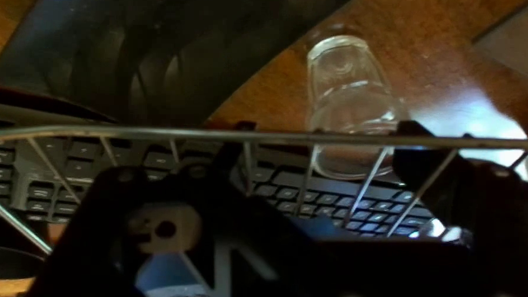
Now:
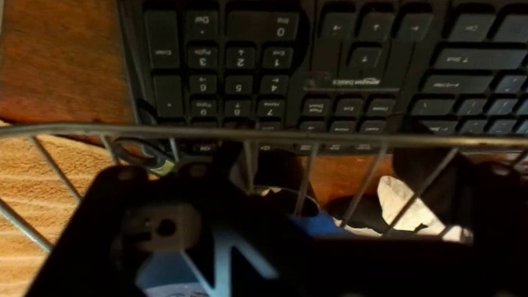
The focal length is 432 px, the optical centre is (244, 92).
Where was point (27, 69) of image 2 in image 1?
out of view
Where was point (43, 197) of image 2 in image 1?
out of view
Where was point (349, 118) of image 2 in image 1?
[73, 202]
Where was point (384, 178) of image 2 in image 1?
hidden
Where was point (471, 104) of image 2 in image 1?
hidden
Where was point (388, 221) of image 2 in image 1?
hidden
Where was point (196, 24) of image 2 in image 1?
out of view
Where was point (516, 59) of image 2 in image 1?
hidden
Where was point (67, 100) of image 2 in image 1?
out of view
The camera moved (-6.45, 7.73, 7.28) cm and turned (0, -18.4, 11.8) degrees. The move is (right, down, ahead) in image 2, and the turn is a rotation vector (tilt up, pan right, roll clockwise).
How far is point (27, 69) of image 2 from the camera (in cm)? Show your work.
In image 1: out of view, so can't triangulate
Estimated depth ≈ 24.7 cm
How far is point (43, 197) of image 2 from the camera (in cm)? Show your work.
In image 1: out of view, so can't triangulate
Estimated depth ≈ 33.8 cm
